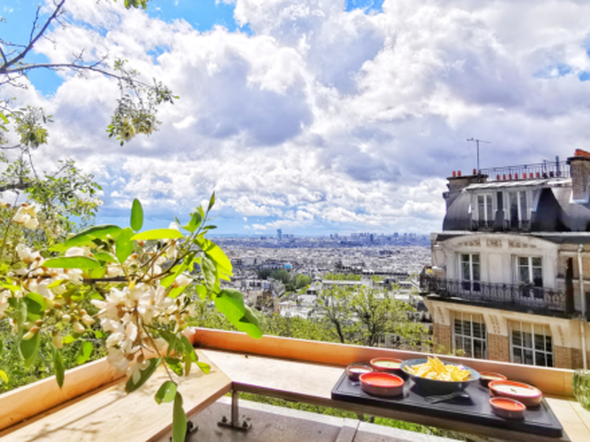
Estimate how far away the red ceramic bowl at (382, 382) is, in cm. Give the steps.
Edges: (359, 379), (404, 384)
Physical size ≈ 16.0 cm
Size in pixels = √((404 - 359)² + (384 - 379)²) = 45 px
Focal length ≈ 360 px
Depth = focal length × physical size / size in pixels = 360 × 16.0 / 45 = 128.0 cm
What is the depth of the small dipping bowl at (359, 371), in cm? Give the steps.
Edges: (346, 370), (373, 370)
Physical size ≈ 10.7 cm
Size in pixels = 373 - 346 = 27 px
Depth = focal length × physical size / size in pixels = 360 × 10.7 / 27 = 142.7 cm
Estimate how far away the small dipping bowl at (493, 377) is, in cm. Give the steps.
Edges: (480, 377), (507, 379)
Physical size ≈ 10.4 cm
Size in pixels = √((507 - 480)² + (379 - 377)²) = 27 px
Depth = focal length × physical size / size in pixels = 360 × 10.4 / 27 = 138.7 cm
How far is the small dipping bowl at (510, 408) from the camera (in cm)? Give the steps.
Edges: (489, 400), (526, 410)
Physical size ≈ 11.3 cm
Size in pixels = √((526 - 489)² + (410 - 400)²) = 38 px
Depth = focal length × physical size / size in pixels = 360 × 11.3 / 38 = 107.1 cm
